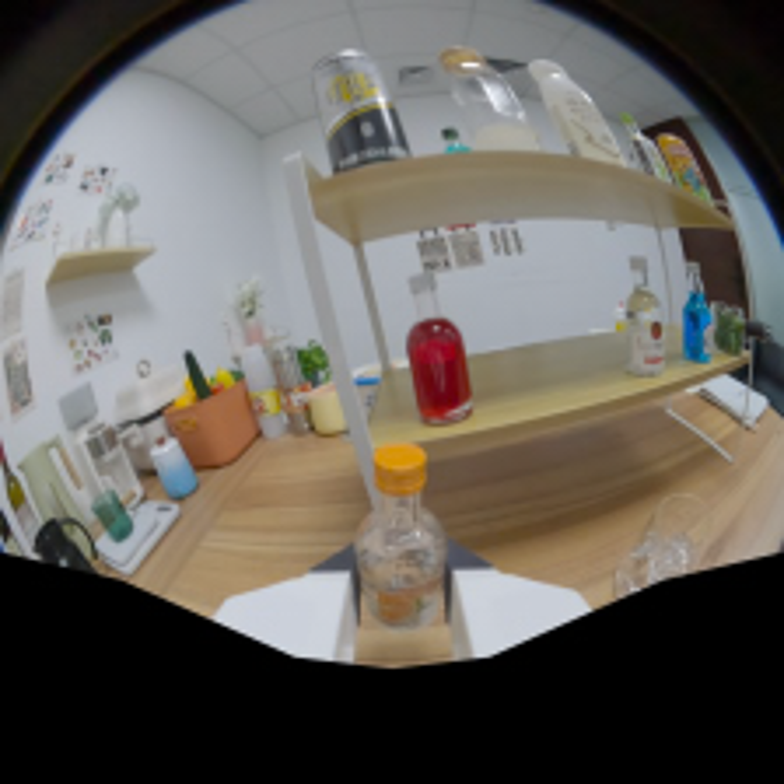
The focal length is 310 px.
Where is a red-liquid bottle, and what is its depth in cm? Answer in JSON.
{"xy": [439, 372], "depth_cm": 18.9}
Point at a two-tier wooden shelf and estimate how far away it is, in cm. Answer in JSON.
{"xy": [526, 400], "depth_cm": 20.7}
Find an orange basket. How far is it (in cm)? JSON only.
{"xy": [215, 425], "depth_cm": 54.9}
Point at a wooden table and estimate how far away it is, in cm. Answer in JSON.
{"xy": [281, 509], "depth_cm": 40.8}
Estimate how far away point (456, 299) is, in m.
1.917
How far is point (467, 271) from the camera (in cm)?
184.9
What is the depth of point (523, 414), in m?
0.188
